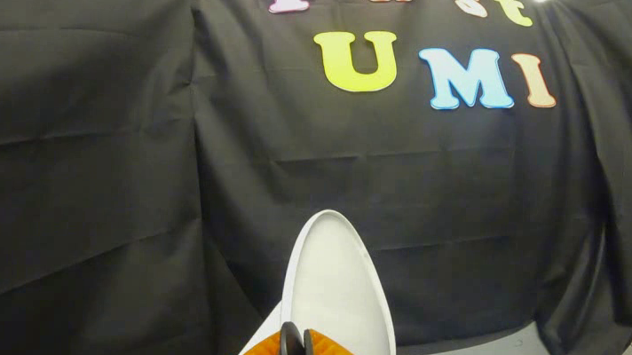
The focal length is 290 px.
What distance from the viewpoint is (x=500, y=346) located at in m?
0.898

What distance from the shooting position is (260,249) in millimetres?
991

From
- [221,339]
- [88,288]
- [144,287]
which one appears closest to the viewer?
[88,288]

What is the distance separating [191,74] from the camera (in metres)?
0.945

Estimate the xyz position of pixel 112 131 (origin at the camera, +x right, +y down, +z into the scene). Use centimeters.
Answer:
(-55.1, -16.5, 65.0)

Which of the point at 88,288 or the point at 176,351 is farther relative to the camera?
the point at 176,351

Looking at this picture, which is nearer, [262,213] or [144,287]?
[144,287]

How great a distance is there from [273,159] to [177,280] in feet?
1.856

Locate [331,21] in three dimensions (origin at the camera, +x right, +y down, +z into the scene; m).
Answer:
(0.067, -0.728, 1.019)

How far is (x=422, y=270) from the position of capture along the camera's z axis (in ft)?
3.330

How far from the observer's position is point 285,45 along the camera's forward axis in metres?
0.998

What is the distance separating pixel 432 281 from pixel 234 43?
1.299m

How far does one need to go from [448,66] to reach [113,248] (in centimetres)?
134.7

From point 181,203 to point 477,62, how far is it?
1.296 metres

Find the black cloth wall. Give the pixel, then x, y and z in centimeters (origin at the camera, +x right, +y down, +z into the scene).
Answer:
(83,174), at (-57.8, -3.2, 56.2)

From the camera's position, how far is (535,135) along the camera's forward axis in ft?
3.162

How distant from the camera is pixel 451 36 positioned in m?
1.007

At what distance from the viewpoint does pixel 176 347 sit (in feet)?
2.340
